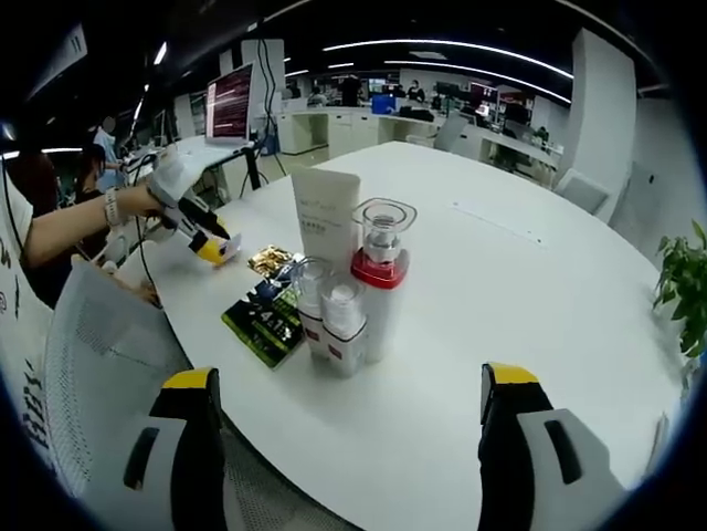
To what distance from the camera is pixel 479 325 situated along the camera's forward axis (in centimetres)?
26.2

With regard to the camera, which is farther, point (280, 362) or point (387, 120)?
point (387, 120)

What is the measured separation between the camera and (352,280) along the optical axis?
16.5 cm

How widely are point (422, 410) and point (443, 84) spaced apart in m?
5.45

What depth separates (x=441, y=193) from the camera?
1.837 ft

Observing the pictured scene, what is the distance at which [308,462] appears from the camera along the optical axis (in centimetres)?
15.4

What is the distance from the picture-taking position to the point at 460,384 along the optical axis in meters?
0.21

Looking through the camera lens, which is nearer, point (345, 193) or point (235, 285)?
point (345, 193)

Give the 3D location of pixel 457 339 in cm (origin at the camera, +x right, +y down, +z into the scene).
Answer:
(12.9, 8.7, 25.1)

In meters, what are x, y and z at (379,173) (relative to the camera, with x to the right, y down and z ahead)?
(0.087, -0.281, 0.662)

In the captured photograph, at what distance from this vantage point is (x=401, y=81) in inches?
154.79

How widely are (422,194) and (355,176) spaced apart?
0.47 meters

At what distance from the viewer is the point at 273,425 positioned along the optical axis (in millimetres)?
180

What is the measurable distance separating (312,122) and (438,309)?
3768 mm

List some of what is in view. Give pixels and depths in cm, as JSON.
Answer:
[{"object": "white tube", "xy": [325, 216], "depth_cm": 16.3}, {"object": "red-collared pump bottle", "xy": [380, 277], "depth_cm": 15.7}]

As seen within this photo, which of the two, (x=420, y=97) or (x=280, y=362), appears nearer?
(x=280, y=362)

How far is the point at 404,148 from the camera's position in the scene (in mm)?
934

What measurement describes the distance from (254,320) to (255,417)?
0.13 metres
